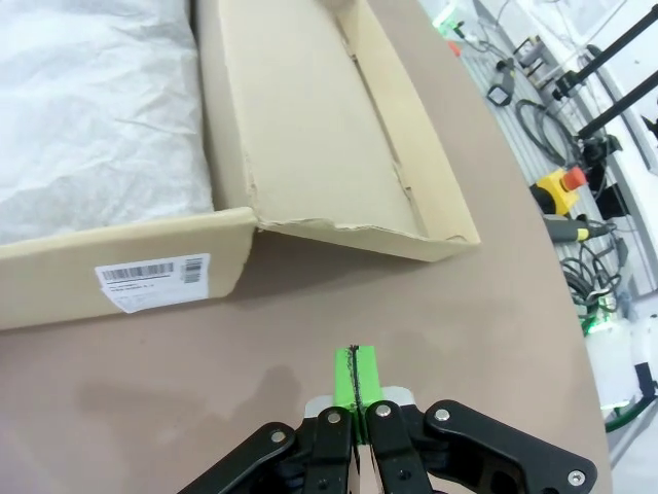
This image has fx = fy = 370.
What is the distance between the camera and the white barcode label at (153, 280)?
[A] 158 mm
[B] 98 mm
[A]
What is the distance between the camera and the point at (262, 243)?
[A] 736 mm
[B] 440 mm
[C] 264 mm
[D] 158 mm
[C]
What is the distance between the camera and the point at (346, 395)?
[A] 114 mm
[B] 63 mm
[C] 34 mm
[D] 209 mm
[A]
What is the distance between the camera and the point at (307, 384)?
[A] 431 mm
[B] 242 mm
[B]
